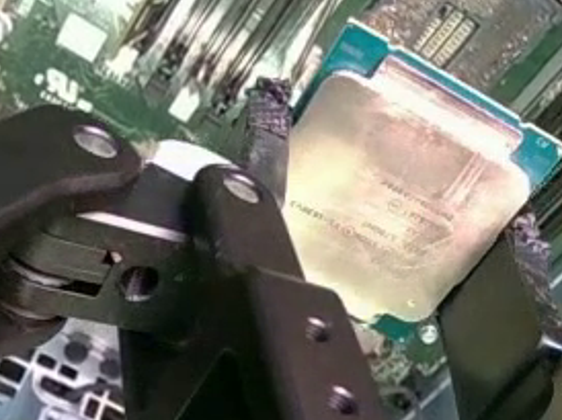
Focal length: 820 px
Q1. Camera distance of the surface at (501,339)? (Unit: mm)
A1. About 134 millimeters.

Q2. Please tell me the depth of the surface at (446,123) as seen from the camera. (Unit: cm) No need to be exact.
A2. About 14 centimeters.

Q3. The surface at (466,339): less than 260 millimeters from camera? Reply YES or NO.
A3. YES.

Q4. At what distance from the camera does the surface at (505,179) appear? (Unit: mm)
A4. About 140 millimeters.

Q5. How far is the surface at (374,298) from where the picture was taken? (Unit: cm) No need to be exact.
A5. About 15 centimeters.

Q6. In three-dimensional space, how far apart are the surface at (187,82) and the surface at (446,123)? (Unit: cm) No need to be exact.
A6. About 14 centimeters.

